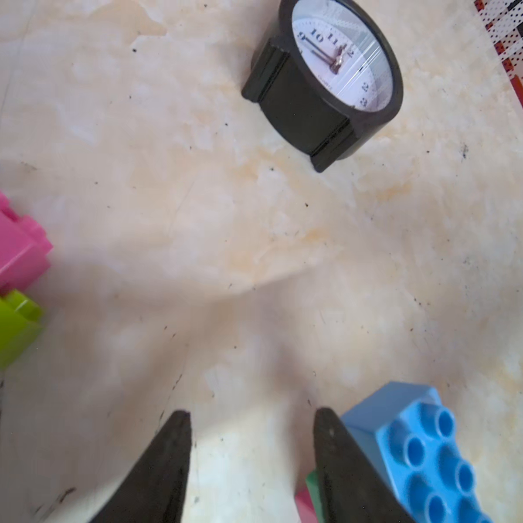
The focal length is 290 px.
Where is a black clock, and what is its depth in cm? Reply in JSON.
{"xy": [331, 64], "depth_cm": 20.6}
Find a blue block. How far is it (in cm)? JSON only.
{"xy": [401, 426], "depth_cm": 9.2}
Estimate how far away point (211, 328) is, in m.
0.153
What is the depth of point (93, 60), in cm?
16.2
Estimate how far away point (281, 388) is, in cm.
16.1
